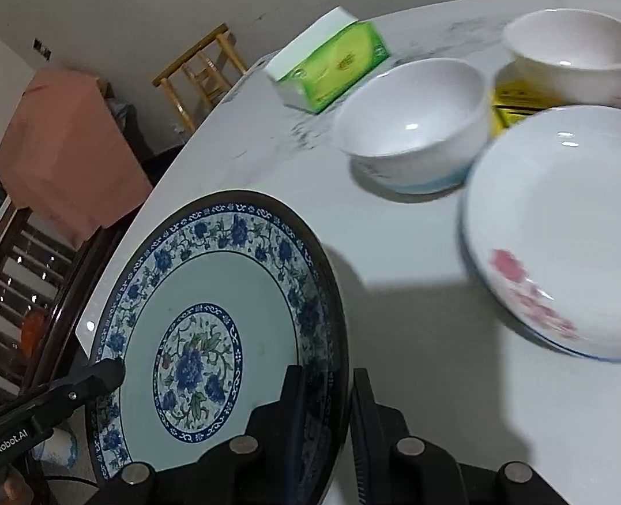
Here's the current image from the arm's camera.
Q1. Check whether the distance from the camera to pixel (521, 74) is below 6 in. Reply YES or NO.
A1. NO

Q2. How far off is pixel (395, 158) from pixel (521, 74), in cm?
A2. 13.6 cm

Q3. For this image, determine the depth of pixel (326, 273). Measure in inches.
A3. 5.1 in

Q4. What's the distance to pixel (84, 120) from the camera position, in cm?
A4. 169.8 cm

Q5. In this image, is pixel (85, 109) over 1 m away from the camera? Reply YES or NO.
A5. YES

